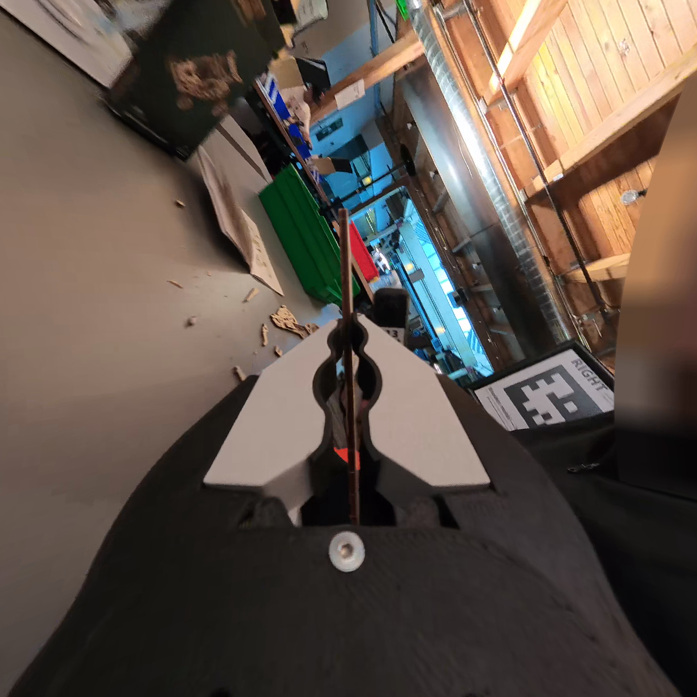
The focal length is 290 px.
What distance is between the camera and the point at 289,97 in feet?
9.528

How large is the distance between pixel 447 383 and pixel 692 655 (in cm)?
23.6

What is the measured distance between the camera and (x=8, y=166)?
0.531 feet

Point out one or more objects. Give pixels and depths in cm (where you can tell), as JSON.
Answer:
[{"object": "green bin", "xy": [301, 233], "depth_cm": 65.4}, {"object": "red bin", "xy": [361, 252], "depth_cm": 207.2}, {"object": "paper sheet", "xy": [245, 241]}]

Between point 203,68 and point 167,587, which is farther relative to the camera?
point 203,68

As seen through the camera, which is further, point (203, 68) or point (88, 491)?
point (203, 68)

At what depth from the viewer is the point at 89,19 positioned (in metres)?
0.306

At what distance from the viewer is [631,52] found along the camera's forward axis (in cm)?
235.3

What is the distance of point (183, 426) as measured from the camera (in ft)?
0.617

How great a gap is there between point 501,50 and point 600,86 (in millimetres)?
1511

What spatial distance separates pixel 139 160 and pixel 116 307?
0.198 meters

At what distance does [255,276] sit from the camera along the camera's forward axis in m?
0.422

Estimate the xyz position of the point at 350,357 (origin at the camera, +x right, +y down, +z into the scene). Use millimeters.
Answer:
(1, 4, 139)

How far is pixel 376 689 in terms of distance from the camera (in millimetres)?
36

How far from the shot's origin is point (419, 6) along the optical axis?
337.6 cm

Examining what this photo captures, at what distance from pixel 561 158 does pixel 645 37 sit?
882mm

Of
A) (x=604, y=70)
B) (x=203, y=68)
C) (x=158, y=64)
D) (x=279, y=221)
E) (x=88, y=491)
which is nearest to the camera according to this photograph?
(x=88, y=491)

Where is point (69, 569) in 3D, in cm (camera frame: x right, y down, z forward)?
(-10.5, 8.3, 11.0)
